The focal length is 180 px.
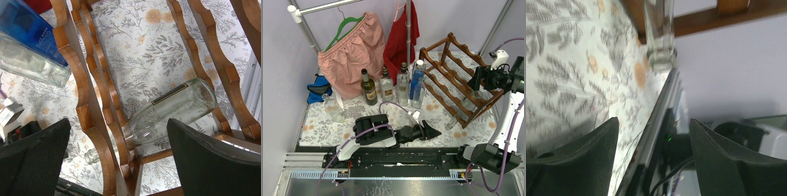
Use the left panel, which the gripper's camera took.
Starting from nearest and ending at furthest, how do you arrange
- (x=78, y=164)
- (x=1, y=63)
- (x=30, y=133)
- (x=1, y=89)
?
(x=1, y=63), (x=30, y=133), (x=78, y=164), (x=1, y=89)

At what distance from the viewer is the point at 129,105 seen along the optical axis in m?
0.45

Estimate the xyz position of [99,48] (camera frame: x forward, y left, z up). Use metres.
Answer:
(0.437, 0.077, 0.124)

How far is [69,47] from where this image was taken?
0.645 feet

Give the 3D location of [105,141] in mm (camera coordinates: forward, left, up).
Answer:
(198, 29, -49)

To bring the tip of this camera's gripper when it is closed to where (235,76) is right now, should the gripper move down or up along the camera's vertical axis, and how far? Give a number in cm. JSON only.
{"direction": "up", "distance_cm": 5.2}

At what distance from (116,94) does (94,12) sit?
0.24 metres

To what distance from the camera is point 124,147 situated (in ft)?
1.00

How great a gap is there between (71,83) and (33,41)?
0.533ft

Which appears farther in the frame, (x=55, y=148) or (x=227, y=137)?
(x=227, y=137)

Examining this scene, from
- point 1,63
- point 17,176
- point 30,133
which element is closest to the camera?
point 17,176

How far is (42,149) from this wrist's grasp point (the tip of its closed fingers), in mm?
69

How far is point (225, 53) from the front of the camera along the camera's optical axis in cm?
43.5

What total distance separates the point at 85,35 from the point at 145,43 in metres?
0.18

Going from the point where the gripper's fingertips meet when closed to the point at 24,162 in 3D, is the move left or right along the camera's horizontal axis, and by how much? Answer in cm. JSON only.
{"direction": "left", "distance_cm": 3.8}

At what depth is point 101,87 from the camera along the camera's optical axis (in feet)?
1.06

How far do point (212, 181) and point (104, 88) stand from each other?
0.860 feet

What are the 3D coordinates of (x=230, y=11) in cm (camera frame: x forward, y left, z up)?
(44.3, -24.3, 21.1)

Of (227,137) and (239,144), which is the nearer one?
(239,144)

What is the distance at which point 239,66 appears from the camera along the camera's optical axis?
0.43 meters

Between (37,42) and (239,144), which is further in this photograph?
(37,42)

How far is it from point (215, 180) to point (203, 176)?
0.43 inches

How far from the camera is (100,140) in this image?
0.20m

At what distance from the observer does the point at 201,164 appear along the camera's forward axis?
90mm

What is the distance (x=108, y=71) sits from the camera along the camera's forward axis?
424 mm

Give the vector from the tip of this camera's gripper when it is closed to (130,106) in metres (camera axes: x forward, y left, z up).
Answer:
(0.298, -0.009, -0.002)

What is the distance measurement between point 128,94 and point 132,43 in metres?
0.13
